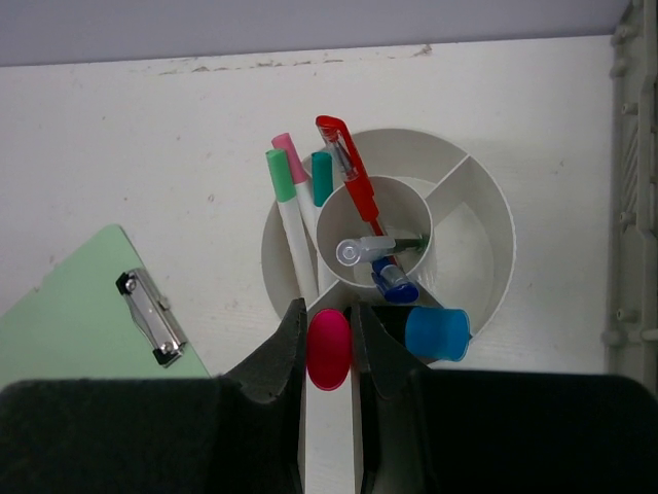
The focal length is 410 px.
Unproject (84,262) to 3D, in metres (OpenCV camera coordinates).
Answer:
(-0.245, 0.013, 0.395)

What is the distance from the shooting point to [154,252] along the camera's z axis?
0.381 m

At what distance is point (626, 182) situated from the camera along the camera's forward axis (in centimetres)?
27.8

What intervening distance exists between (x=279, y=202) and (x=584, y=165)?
0.234 m

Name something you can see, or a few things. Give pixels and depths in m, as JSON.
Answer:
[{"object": "magenta cap", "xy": [329, 351], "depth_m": 0.122}]

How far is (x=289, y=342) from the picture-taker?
103mm

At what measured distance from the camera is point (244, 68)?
411 mm

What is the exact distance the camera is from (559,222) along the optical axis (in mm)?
300

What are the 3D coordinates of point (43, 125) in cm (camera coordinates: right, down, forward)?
(-33.6, -14.4, 46.2)

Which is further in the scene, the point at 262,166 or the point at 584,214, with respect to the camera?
the point at 262,166

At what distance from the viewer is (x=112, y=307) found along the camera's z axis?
375 millimetres

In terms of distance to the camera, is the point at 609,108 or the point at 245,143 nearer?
the point at 609,108

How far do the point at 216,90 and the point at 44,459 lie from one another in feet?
1.426

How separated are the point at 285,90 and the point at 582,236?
28.9 centimetres

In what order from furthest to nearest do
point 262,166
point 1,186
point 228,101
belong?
point 1,186 > point 228,101 > point 262,166

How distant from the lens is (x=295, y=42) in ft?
1.282

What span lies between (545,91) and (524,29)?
5.8 cm

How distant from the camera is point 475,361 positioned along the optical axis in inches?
11.40
